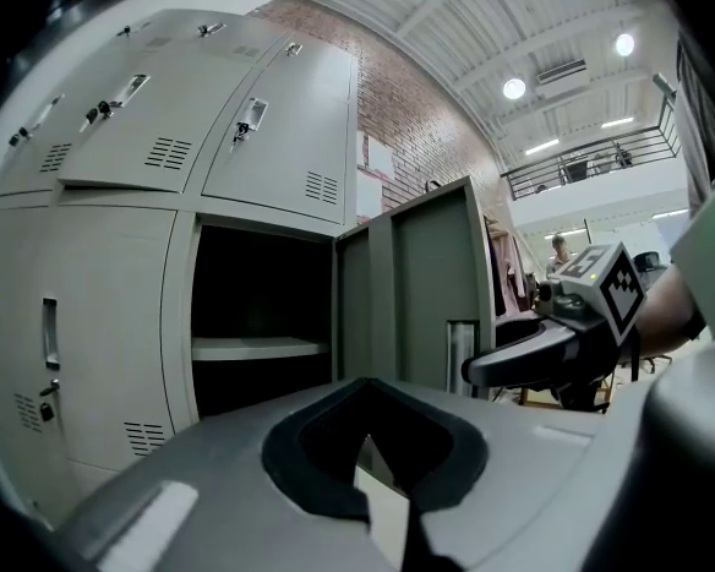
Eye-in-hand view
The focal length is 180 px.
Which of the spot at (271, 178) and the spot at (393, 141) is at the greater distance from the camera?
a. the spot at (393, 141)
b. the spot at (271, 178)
a
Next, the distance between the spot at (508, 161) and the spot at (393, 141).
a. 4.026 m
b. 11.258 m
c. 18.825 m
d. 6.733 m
a
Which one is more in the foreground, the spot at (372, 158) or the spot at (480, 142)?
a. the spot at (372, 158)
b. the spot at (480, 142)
a
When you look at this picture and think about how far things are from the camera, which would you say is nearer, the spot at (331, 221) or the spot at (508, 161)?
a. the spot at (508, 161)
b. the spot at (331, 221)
b
